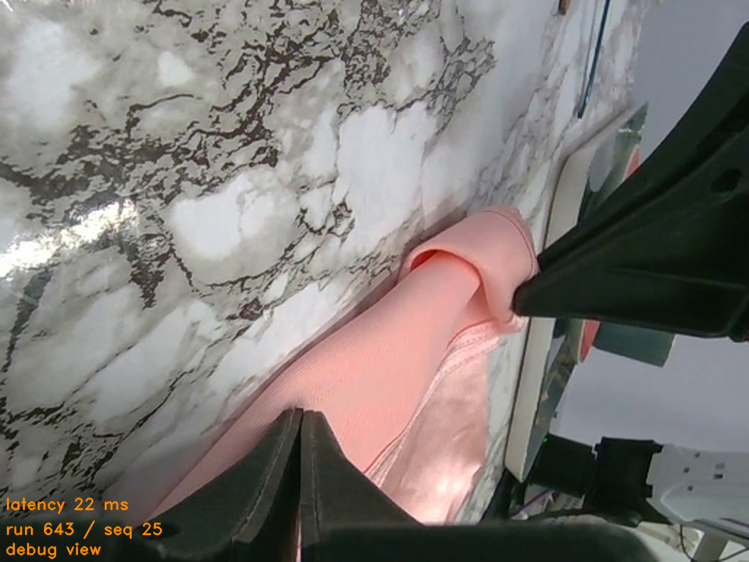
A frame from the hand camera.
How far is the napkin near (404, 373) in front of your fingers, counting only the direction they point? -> 37 mm along the approach axis.
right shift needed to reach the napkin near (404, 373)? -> yes
